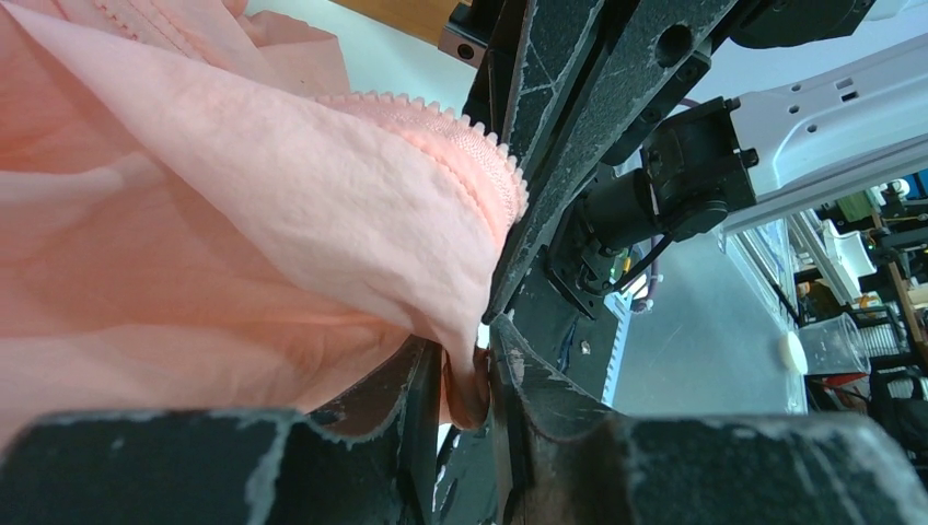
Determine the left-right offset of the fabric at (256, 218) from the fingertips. left 1.7 inches
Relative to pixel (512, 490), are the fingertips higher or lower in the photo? higher
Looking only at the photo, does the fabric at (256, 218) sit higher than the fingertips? yes
